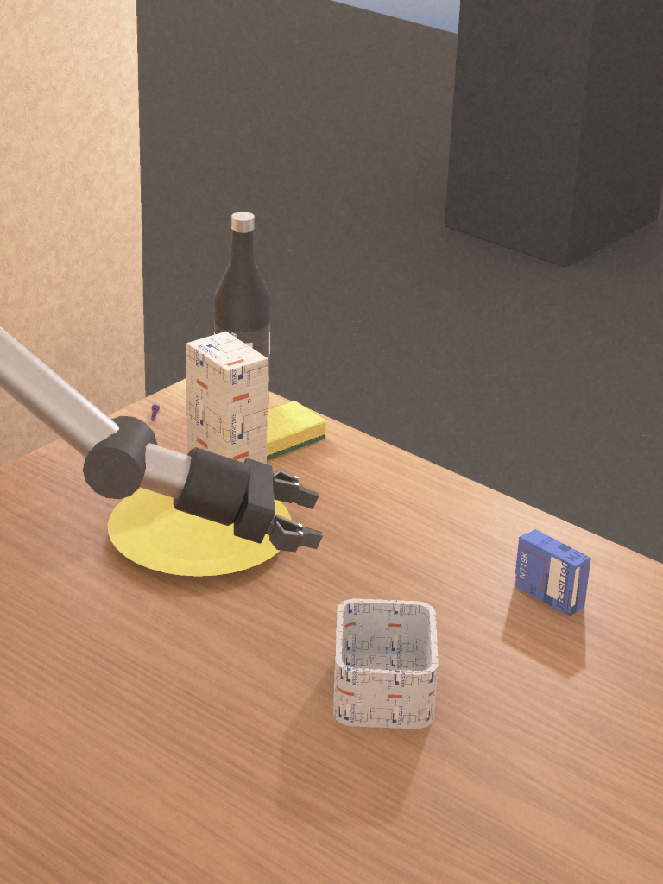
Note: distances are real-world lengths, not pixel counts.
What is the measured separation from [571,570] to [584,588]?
4.0 centimetres

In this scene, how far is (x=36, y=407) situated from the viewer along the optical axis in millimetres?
1788

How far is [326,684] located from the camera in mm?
1896

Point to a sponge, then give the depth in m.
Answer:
[292,429], 2.330 m

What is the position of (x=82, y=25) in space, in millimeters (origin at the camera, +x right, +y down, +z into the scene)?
(-336, -562, 2326)

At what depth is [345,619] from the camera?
1.91 metres

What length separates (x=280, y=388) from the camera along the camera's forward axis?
446.0 centimetres

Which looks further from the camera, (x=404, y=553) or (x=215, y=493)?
(x=404, y=553)

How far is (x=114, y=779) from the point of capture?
1.75 metres

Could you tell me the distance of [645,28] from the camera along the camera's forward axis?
16.599ft

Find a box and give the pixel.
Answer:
[552,571]

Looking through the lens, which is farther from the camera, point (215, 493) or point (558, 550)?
point (558, 550)

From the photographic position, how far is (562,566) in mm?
2002

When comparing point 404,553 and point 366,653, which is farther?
point 404,553

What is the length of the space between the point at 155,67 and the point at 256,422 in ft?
15.62

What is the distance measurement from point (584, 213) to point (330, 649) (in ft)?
11.25

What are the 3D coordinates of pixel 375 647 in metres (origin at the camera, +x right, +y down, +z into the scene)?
(0.049, 0.230, 1.938)

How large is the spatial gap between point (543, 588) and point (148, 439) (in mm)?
525

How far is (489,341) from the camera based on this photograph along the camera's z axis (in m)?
4.74
